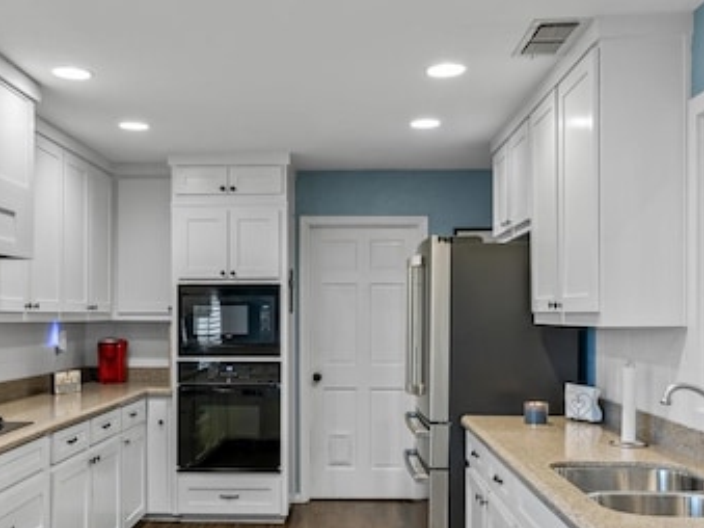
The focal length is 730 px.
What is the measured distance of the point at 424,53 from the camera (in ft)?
10.1

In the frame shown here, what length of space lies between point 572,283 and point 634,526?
1.38 m

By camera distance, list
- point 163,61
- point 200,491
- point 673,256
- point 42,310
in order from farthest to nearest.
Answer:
point 200,491 > point 42,310 > point 163,61 > point 673,256

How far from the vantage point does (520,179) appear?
3.95 metres

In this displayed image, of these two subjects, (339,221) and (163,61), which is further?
(339,221)

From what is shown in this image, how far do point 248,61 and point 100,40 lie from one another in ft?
1.96

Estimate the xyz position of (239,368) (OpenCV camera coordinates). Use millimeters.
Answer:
(-753, 705, 4829)

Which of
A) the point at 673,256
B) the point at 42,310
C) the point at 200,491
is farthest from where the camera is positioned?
the point at 200,491

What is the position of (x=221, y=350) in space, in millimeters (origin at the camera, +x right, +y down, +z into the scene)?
(-876, 579, 4822)

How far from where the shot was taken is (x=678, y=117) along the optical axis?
272 centimetres

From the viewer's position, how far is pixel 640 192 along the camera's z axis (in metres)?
2.71

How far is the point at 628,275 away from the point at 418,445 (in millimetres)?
1647

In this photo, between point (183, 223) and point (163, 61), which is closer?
point (163, 61)

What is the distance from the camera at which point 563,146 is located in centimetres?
313

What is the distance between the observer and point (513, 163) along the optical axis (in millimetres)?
4089

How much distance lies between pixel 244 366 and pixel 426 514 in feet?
5.62

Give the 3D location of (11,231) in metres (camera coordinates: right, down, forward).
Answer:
(-1.50, -0.14, 3.20)

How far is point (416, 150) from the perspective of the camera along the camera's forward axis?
15.9 ft

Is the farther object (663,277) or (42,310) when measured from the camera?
(42,310)

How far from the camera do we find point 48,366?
4.64m

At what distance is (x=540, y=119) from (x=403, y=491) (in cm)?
312

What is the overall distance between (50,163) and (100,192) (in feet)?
2.52

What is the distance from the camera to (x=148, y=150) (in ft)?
15.8
